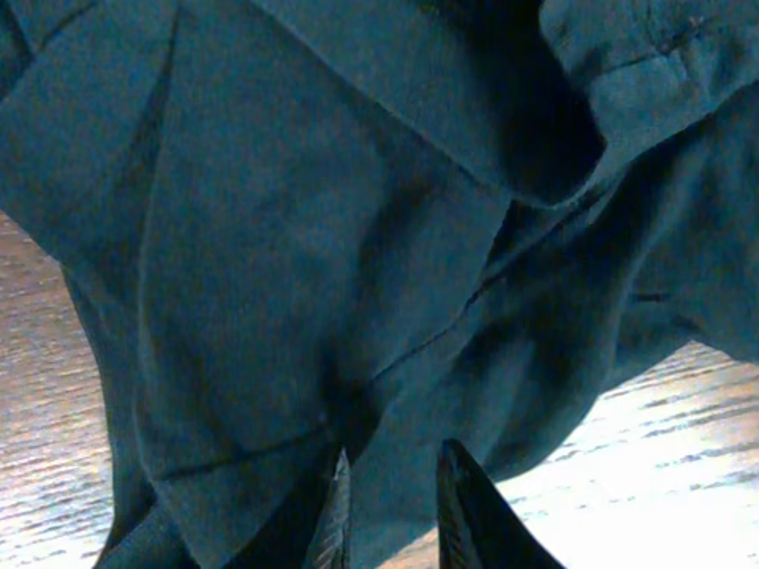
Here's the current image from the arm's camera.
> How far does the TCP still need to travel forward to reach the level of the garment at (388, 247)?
Around 0.043 metres.
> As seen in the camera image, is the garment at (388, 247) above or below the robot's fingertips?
Above.
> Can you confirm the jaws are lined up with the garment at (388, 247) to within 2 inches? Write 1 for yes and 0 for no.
1
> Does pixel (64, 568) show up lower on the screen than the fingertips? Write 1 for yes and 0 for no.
1.
